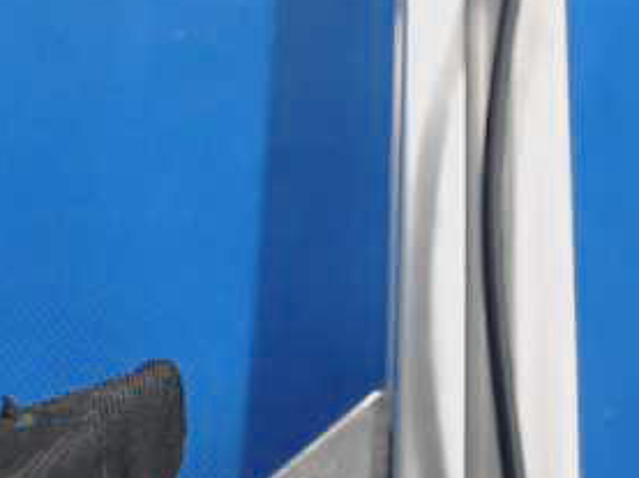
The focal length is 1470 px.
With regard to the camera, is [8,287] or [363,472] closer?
[363,472]

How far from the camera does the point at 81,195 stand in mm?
275

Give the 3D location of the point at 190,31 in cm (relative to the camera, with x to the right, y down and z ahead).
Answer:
(-2.5, -4.1, 29.5)

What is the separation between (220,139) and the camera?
0.283m

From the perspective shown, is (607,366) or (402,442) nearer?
(402,442)

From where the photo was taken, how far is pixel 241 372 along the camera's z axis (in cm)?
26.0

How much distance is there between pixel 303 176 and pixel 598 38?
0.072m

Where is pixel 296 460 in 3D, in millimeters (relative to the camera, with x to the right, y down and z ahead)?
(-4, 35, 229)

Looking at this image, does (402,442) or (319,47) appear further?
(319,47)

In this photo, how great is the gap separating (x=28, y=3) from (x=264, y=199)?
62mm

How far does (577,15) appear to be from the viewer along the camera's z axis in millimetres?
307

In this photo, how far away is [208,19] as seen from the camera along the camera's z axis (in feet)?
0.972

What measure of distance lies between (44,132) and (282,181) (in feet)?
0.148

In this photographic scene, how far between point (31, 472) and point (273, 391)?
149 millimetres

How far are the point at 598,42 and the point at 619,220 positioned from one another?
4.2 centimetres

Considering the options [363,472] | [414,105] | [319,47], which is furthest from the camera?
[319,47]

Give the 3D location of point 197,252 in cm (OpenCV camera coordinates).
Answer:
(-2.2, 0.3, 27.1)

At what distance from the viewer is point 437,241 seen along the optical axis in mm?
244

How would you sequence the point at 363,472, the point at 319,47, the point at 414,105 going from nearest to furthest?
the point at 363,472 < the point at 414,105 < the point at 319,47

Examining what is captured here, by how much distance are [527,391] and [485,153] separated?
0.126 feet

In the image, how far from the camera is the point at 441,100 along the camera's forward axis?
0.837ft

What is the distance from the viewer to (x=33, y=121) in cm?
28.1

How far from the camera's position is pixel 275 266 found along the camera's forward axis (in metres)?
0.271
